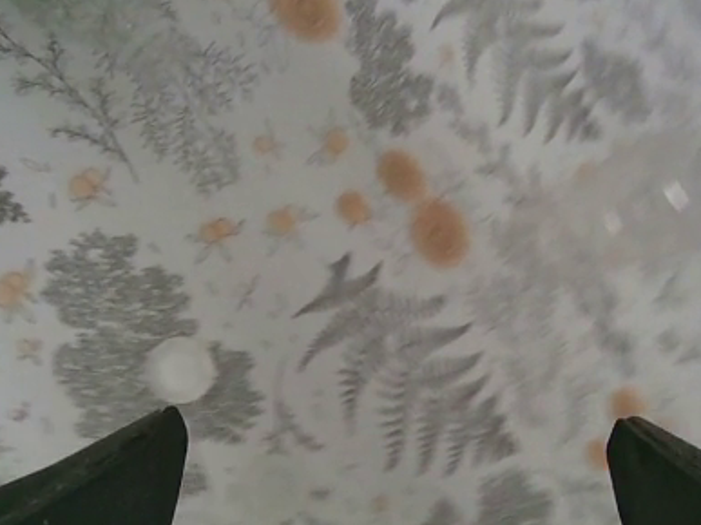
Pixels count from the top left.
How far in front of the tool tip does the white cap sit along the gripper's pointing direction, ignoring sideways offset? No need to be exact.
12 cm.
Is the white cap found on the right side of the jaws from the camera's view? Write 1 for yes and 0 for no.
0
